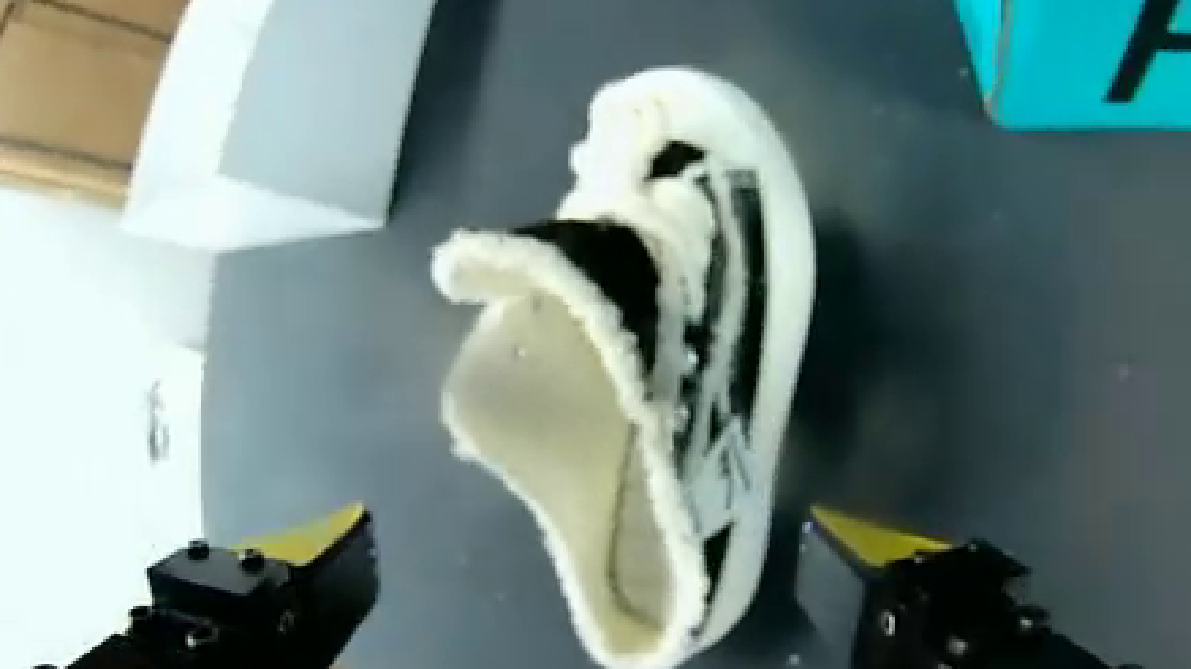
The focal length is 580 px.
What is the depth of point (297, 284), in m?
0.481
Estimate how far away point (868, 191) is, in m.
0.226
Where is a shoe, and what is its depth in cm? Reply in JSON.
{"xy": [645, 354], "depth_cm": 15.9}
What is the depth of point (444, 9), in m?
0.415
